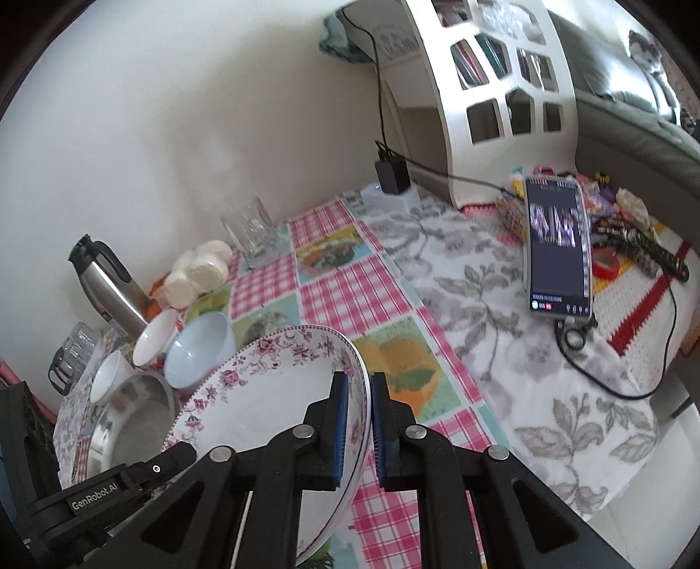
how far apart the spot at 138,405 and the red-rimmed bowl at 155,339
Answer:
about 12.5 centimeters
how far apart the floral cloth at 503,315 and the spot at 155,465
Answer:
about 32.8 centimeters
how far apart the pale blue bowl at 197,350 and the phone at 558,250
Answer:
about 45.3 centimeters
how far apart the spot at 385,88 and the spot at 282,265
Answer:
about 47.0 centimeters
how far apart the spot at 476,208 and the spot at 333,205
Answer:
about 30.1 centimeters
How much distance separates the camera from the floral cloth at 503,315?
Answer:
about 24.8 centimeters
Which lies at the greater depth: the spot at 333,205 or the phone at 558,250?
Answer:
the spot at 333,205
